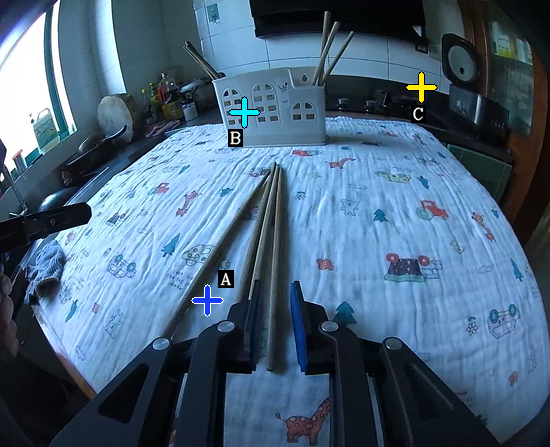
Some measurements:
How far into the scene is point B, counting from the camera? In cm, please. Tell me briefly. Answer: 32.7 cm.
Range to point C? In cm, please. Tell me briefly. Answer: Maybe 72.3 cm.
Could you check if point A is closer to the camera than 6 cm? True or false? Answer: False
